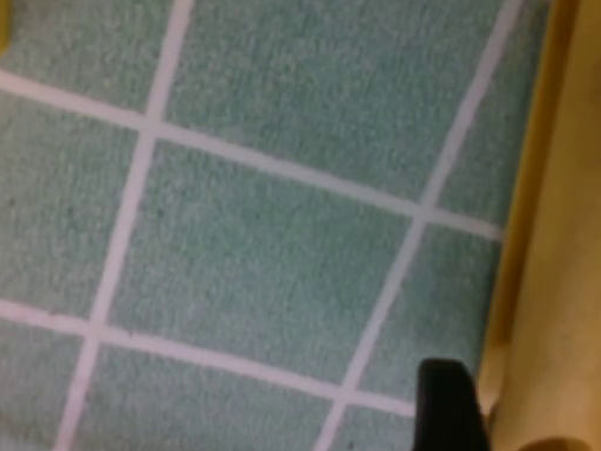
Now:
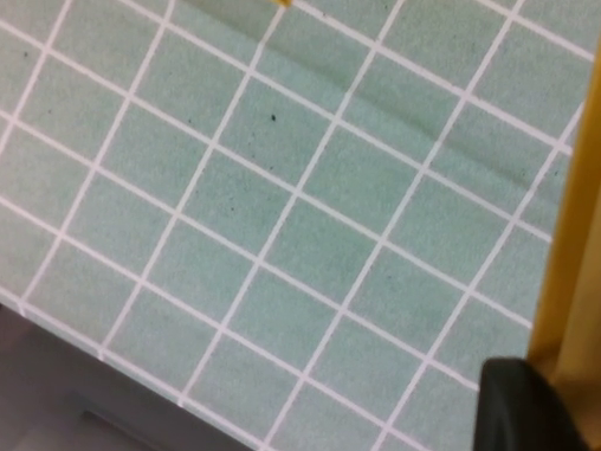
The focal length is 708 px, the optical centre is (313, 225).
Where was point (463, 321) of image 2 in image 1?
out of view
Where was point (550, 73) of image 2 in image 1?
[287, 249]
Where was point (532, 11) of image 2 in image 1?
[201, 105]
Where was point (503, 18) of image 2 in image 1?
[129, 136]
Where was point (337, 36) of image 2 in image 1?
out of view
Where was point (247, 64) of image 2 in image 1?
out of view
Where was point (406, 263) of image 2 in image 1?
out of view
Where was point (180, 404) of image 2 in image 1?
out of view
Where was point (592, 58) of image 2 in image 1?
[379, 198]
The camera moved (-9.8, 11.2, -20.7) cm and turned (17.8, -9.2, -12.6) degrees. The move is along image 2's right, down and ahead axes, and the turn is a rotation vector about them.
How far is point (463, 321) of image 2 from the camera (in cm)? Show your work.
Match in image 1: out of view, so can't triangulate
Estimated depth ≈ 34.1 cm
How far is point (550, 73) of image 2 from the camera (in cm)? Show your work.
Match in image 1: (287, 249)
Lens distortion: small
Without the rotation = (287, 249) rotated by (-17.8, 9.2, 12.6) degrees = (373, 485)
Parallax in y = 485 − 73 = 412 px
Pixels from centre = 485 − 225 = 260 px
Depth = (focal length × move down − pixels from centre × move ahead) / parallax = (708 × 11.2 − 260 × (-20.7)) / 412 = (7929.6 − (-5382)) / 412 = 13311.6 / 412 = 32.3 cm
